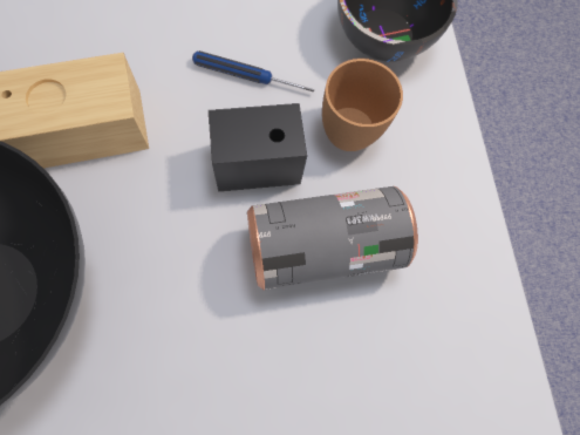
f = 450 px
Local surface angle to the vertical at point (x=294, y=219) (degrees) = 75 degrees
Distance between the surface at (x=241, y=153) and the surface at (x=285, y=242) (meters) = 0.080 m
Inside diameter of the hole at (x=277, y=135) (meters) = 0.013 m
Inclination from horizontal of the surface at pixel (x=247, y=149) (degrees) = 0 degrees
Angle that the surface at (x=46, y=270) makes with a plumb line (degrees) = 56 degrees
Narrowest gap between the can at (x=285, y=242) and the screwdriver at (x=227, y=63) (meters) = 0.117 m
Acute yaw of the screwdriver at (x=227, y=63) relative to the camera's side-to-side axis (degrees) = 16 degrees
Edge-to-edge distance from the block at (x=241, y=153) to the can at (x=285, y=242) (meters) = 0.027 m
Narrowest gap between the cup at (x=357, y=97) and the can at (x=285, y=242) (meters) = 0.044 m
